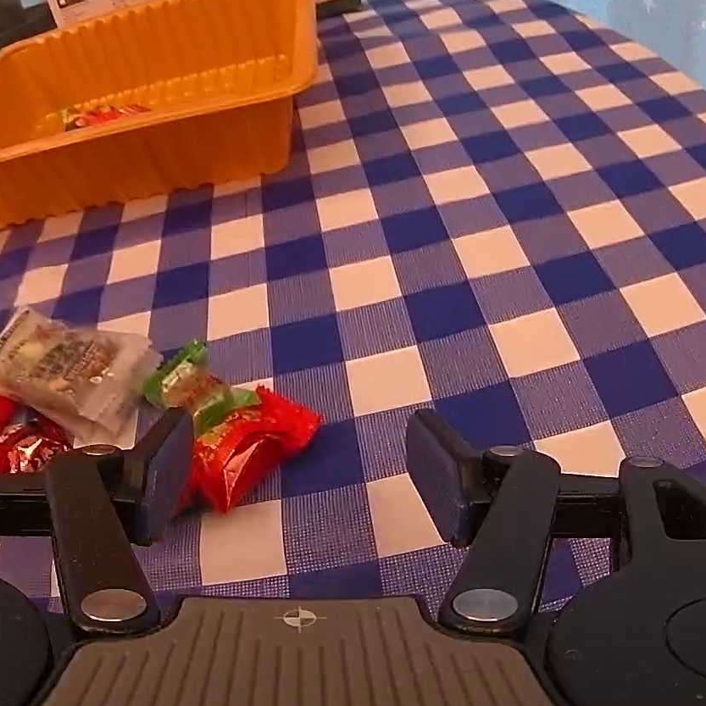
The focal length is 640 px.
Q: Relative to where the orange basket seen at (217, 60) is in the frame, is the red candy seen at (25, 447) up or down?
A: Down.
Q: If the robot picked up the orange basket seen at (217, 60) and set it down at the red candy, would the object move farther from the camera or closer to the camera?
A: Closer.
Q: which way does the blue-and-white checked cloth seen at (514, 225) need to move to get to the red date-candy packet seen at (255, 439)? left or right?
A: Left.
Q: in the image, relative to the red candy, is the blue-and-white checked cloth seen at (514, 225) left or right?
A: Right.
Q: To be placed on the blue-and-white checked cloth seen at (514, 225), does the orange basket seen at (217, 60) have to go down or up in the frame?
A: Down.
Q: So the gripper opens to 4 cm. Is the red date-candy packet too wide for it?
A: No.
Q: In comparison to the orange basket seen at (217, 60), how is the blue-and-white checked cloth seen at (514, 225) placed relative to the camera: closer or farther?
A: Closer.
